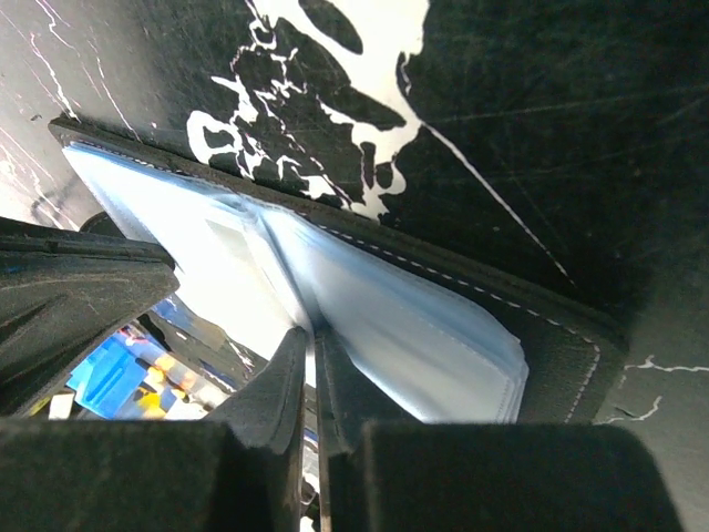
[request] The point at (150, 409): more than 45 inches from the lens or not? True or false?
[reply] false
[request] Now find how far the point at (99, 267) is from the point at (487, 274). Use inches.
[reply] ~4.4 inches
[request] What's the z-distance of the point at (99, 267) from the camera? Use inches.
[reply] ~5.4 inches
